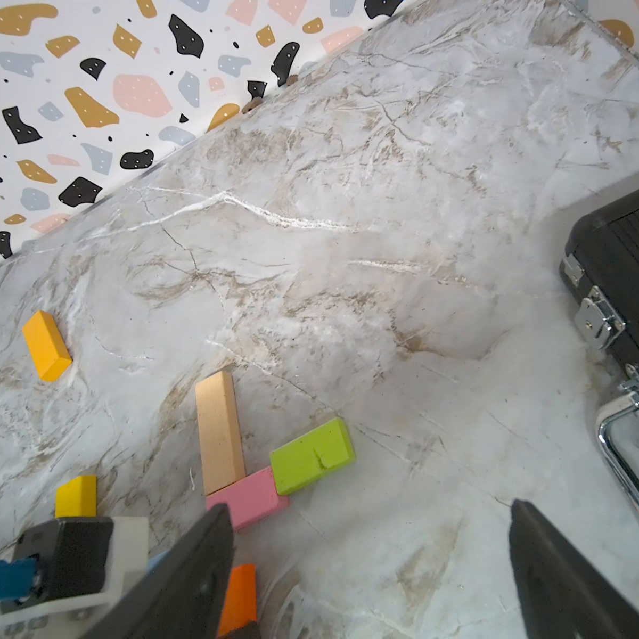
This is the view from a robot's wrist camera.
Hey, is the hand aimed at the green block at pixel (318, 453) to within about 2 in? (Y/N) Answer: N
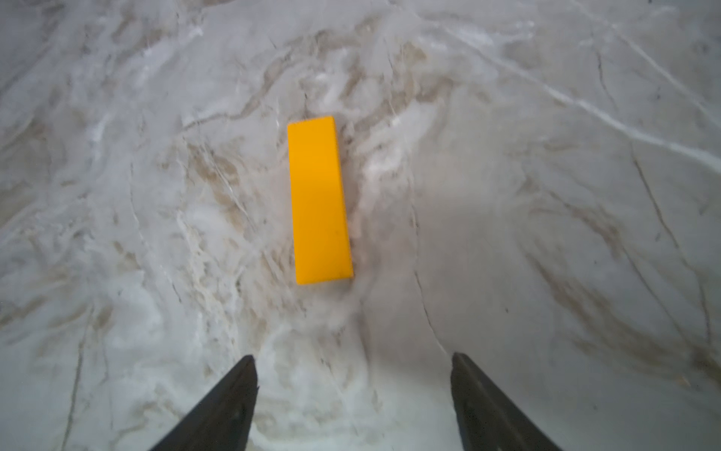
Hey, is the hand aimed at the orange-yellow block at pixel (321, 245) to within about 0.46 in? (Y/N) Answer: N
